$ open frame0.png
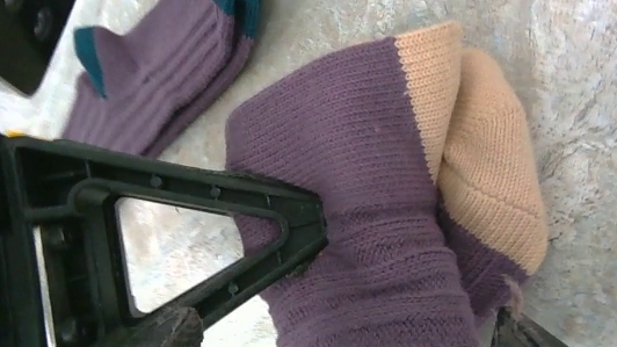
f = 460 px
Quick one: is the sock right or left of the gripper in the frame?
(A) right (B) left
A

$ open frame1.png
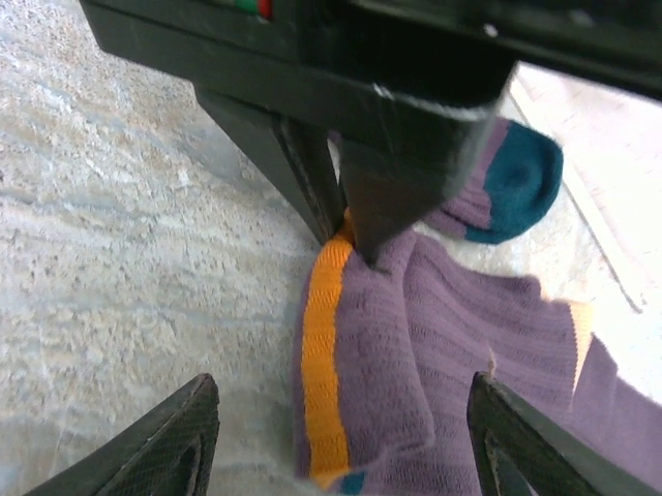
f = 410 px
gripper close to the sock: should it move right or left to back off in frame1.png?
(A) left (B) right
A

